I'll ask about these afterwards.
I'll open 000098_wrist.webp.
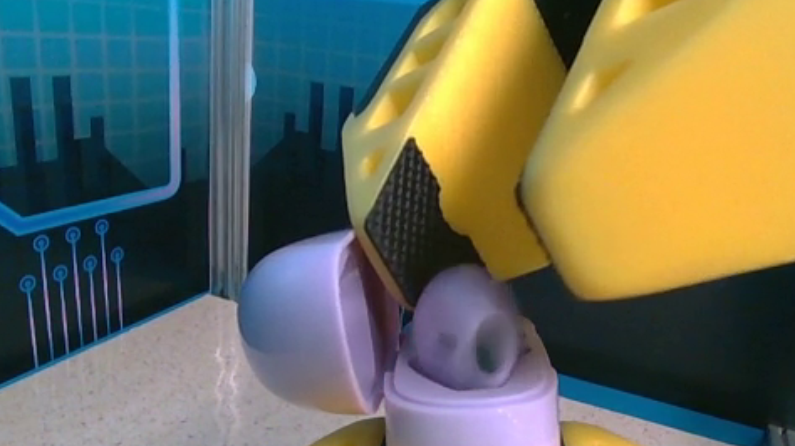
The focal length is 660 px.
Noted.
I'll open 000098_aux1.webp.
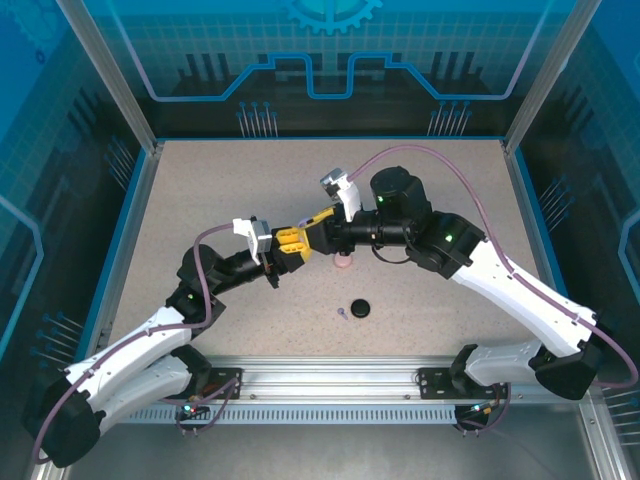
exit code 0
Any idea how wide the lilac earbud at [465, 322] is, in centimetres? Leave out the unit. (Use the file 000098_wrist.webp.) 1.3
